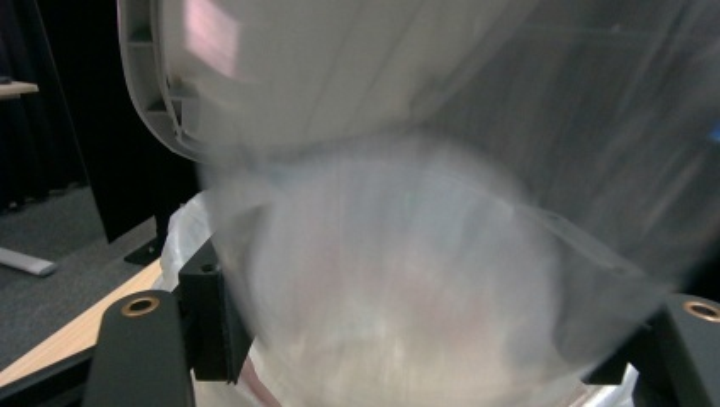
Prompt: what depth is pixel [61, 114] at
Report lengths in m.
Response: roughly 2.083 meters

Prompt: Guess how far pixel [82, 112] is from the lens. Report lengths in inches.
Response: roughly 49.3 inches

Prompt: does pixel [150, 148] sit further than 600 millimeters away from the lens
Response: yes

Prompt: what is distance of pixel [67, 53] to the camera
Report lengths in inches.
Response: roughly 46.1 inches

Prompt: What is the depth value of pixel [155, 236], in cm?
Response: roughly 178.5 centimeters

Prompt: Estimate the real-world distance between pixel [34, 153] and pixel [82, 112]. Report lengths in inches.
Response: roughly 44.7 inches

